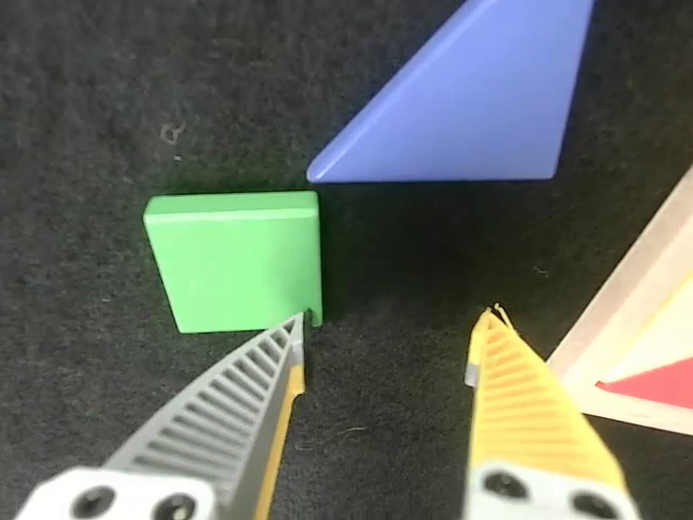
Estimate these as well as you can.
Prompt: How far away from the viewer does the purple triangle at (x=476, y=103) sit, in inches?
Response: 3 in

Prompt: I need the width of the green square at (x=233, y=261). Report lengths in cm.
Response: 4 cm

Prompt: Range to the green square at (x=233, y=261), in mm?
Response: 108 mm

